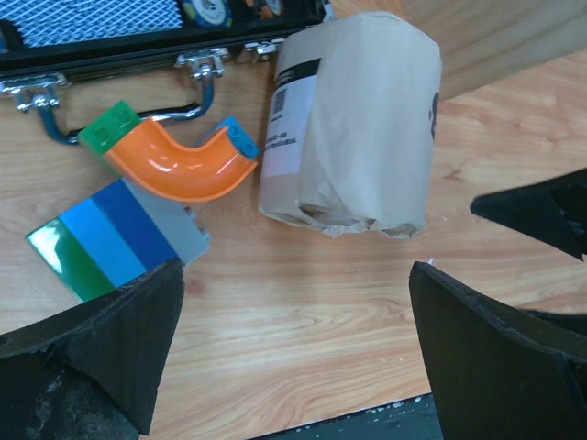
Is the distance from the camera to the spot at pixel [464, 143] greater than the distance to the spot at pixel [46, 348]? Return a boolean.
True
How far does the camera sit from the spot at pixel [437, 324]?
121 millimeters.
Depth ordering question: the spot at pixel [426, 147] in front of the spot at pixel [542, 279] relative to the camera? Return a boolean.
True
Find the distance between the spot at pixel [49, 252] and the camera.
214 millimeters.
